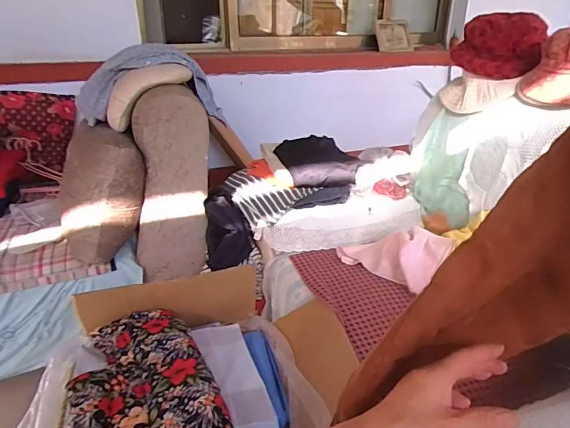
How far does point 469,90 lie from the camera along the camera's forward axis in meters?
1.15

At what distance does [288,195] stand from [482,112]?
1.895 ft

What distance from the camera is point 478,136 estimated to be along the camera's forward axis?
3.647ft

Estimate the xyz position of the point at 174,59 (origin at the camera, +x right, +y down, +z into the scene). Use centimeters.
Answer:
(-34.4, -48.3, 128.5)

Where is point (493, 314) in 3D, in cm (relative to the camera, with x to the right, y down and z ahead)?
(20.8, 10.0, 41.0)

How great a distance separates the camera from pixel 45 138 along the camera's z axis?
1.62 m

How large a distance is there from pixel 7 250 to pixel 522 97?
1.47 metres

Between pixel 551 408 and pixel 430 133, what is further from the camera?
pixel 430 133

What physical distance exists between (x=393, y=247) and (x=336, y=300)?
0.23m

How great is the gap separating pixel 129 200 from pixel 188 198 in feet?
0.56

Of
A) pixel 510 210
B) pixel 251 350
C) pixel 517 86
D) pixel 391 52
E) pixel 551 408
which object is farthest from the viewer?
pixel 391 52

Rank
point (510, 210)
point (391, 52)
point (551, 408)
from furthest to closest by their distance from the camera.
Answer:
1. point (391, 52)
2. point (551, 408)
3. point (510, 210)

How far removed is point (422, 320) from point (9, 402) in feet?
4.62

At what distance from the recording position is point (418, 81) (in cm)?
245.7

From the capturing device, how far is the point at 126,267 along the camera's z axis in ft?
4.15

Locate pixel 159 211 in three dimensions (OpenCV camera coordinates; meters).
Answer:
(-0.383, -0.006, 1.255)

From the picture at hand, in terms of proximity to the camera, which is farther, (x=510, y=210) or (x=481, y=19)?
(x=481, y=19)

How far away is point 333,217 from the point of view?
1262mm

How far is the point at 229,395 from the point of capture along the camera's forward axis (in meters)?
0.72

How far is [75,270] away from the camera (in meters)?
1.22

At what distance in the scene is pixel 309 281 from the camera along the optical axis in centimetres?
103.8

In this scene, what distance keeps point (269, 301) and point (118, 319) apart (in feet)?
1.55

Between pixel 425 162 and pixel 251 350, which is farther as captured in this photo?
pixel 425 162
